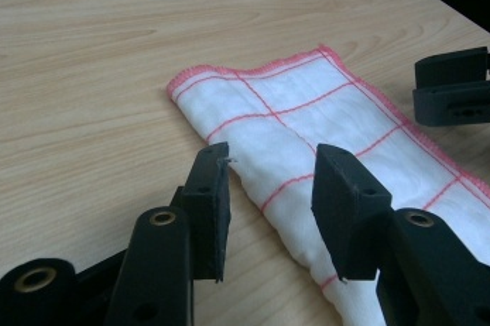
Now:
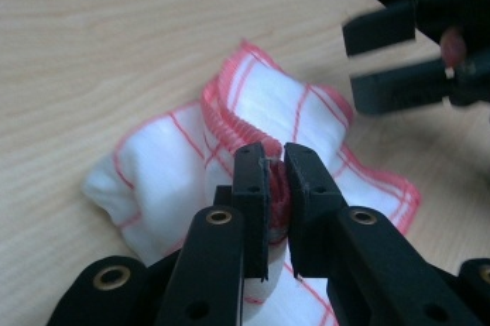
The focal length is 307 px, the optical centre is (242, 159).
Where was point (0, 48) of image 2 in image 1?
hidden
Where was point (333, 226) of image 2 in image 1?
on the gripper
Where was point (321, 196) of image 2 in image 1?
on the gripper
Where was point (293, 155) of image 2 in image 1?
on the gripper
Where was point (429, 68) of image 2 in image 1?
moved
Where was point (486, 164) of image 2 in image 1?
out of view
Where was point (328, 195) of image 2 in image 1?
on the gripper
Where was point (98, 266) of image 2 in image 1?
on the gripper
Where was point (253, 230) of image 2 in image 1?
on the gripper
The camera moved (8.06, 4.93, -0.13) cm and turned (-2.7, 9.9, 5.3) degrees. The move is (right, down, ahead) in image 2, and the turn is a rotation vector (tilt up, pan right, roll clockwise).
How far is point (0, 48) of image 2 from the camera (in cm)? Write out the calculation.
Same point in image 1: hidden, so can't triangulate
Depth by eye ≈ 16.1 cm
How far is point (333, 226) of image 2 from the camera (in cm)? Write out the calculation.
Same point in image 1: it moves with the camera, so can't triangulate
Depth by eye ≈ 7.2 cm
